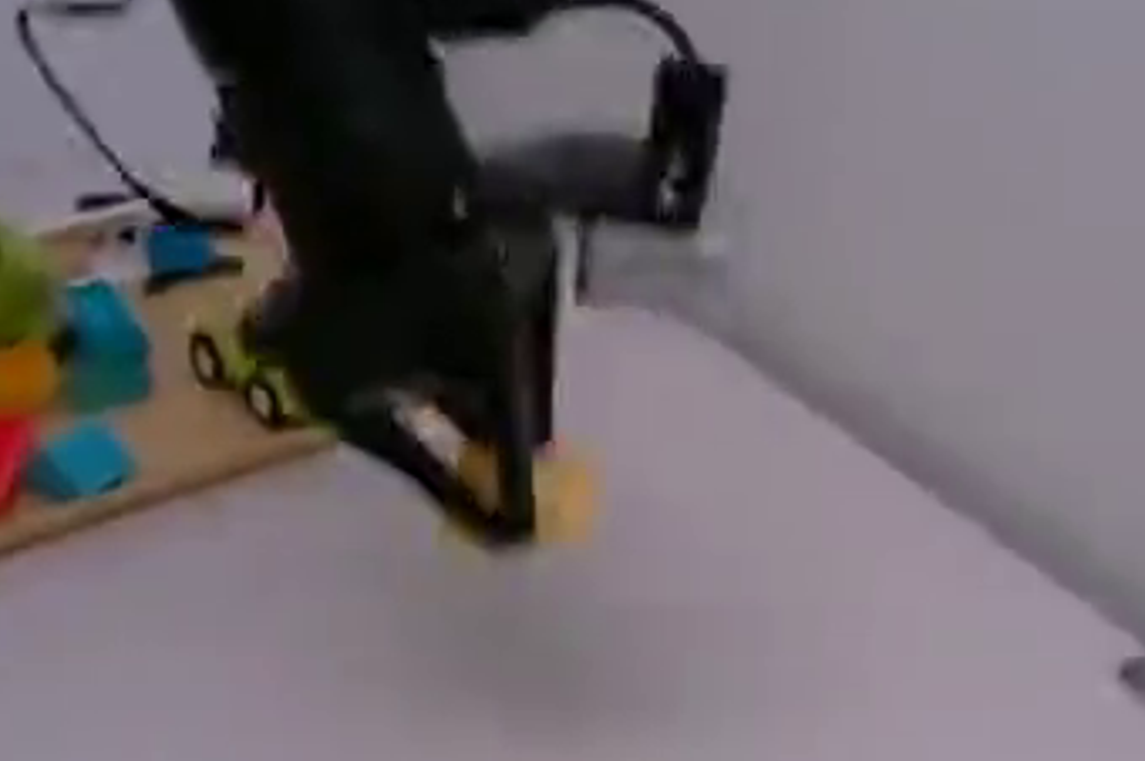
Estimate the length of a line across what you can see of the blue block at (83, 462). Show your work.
Real size ≈ 4.4 cm
Opposite edges: (33, 482), (127, 445)
Size in the image = √((127 - 33)² + (482 - 445)²) = 101 px
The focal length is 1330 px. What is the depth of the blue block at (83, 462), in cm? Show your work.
Depth = focal length × real size / size in the image = 1330 × 4.4 / 101 = 57.9 cm
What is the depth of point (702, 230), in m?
0.365
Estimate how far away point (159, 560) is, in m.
0.574
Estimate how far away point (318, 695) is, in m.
0.519
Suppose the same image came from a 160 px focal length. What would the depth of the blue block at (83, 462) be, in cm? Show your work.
Depth = focal length × real size / size in the image = 160 × 4.4 / 101 = 7.0 cm
